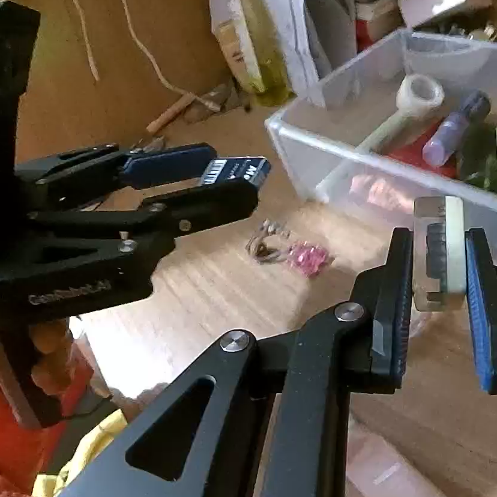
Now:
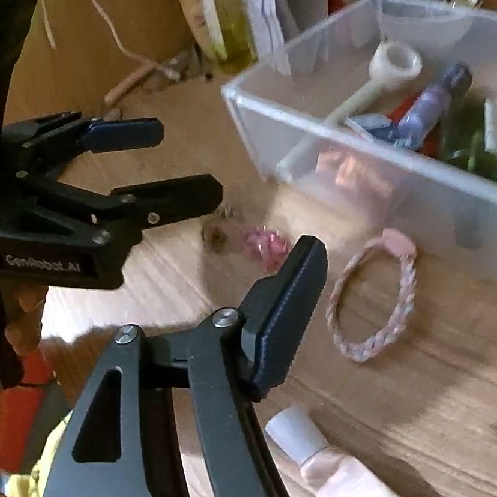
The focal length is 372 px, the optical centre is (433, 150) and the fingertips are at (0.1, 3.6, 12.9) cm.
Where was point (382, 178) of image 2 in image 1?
[408, 197]
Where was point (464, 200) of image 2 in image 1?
[482, 214]
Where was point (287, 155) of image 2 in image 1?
[324, 179]
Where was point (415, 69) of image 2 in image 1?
[437, 98]
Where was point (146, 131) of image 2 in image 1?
[190, 159]
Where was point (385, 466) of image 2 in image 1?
[406, 445]
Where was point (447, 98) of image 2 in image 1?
[466, 124]
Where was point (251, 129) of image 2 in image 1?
[291, 156]
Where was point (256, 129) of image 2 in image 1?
[296, 156]
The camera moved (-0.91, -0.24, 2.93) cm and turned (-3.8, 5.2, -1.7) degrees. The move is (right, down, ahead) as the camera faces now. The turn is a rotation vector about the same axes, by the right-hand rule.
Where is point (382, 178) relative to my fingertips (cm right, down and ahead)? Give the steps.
Match in image 1: (408, 197)
Lens distortion: small
Without the rotation = (408, 197) rotated by (3.8, -5.2, 1.7) degrees = (373, 171)
Parallax in x = 373 - 382 = -9 px, too small to triangulate
Estimated depth: about 16.8 cm
Right of the camera = (x - centre x) * depth / focal length = (382 - 433) * 16.8 / 372 = -2.3 cm
Down from the camera = (y - centre y) * depth / focal length = (178 - 150) * 16.8 / 372 = 1.3 cm
From the fingertips = (right, down, depth) - fingertips = (-2.3, 1.3, 16.8) - (0.1, 3.6, 12.9) = (-2.4, -2.3, 3.9) cm
Is that point where the fingertips would close? no
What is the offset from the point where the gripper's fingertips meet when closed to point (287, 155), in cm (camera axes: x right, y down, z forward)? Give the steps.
Match in image 1: (324, 179)
Lens distortion: small
Without the rotation = (324, 179) rotated by (3.8, -5.2, 1.7) degrees = (286, 151)
Parallax in y = 151 - 155 = -4 px, too small to triangulate
Estimated depth: about 20.6 cm
Right of the camera: about -8.5 cm
Down from the camera: about 0.3 cm
From the fingertips = (right, down, depth) - fingertips = (-8.5, 0.3, 20.6) - (0.1, 3.6, 12.9) = (-8.6, -3.3, 7.7) cm
Is that point where the fingertips would close? no
